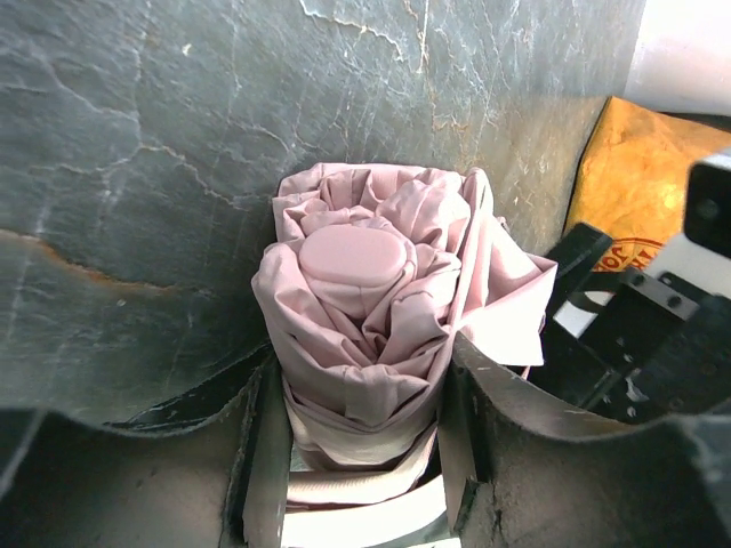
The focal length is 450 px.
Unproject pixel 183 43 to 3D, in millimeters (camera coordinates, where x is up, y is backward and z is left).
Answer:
(45, -86, 37)

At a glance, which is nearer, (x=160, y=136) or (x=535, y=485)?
(x=535, y=485)

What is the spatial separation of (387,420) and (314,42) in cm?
9.5

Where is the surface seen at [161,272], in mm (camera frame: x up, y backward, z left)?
(1, -102, 48)

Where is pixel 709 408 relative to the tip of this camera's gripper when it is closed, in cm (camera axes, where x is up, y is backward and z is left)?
(-3.0, -1.7, -12.9)

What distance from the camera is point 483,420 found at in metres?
0.078

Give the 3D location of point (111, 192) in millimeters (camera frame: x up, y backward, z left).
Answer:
(16, -85, 50)

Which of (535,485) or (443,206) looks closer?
(535,485)

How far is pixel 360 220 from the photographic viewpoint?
0.109 m

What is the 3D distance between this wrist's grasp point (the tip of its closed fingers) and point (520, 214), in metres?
0.273

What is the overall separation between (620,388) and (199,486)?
19.8 centimetres

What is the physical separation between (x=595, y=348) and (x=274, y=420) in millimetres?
173

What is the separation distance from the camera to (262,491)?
0.308ft

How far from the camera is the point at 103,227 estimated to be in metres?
0.087

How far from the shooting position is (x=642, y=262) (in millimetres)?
594

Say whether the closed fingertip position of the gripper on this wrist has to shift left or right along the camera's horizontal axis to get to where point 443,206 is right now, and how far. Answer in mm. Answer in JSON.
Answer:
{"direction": "right", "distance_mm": 20}

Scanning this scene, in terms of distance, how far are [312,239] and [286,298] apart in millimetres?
16

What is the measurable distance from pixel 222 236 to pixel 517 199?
28.9 centimetres

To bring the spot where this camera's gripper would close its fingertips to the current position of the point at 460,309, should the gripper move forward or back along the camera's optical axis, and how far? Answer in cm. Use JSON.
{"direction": "back", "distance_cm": 4.1}

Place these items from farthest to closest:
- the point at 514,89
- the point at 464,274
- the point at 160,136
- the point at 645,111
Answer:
the point at 645,111
the point at 514,89
the point at 464,274
the point at 160,136

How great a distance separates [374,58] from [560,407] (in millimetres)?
112

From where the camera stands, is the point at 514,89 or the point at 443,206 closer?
the point at 443,206

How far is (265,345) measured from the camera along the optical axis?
121 millimetres

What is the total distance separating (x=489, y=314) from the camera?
13.7 cm

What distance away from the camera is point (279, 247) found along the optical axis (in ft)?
0.339

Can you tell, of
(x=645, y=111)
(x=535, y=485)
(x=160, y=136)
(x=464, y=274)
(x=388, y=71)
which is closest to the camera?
(x=535, y=485)

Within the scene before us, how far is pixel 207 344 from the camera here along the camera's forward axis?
0.123 m
